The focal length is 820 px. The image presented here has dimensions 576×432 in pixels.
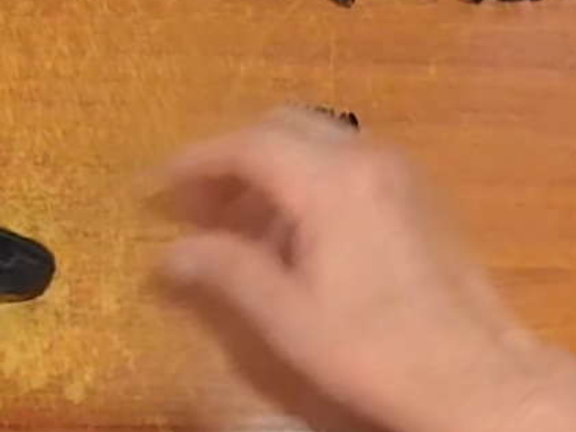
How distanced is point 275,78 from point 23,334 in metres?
0.154

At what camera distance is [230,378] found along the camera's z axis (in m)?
0.320

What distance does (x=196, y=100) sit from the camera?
35.8 cm

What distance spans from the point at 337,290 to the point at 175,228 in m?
0.110

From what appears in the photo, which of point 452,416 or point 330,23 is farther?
point 330,23

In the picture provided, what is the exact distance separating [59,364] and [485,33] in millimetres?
239

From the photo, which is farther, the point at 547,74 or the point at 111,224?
the point at 547,74

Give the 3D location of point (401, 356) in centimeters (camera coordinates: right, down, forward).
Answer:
(3.2, 4.0, 24.0)

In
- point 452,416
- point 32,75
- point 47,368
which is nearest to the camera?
point 452,416

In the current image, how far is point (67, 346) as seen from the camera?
1.036ft

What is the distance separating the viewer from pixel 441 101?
14.44 inches

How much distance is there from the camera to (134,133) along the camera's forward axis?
1.146ft

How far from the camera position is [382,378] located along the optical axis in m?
0.244

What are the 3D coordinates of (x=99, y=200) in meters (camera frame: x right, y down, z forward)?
(-0.079, -0.007, 0.338)

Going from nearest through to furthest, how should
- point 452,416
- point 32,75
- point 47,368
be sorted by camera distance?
point 452,416 → point 47,368 → point 32,75

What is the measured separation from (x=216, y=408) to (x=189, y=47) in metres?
0.160

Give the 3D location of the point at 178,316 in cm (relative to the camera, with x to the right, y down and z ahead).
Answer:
(-4.4, 4.0, 32.4)

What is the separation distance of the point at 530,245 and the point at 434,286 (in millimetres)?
119

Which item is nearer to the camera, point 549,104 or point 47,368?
point 47,368

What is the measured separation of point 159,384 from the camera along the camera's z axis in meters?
0.315

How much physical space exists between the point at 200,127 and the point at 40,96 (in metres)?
0.072

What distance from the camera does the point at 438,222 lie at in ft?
0.841

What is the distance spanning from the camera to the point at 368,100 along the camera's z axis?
0.363 meters
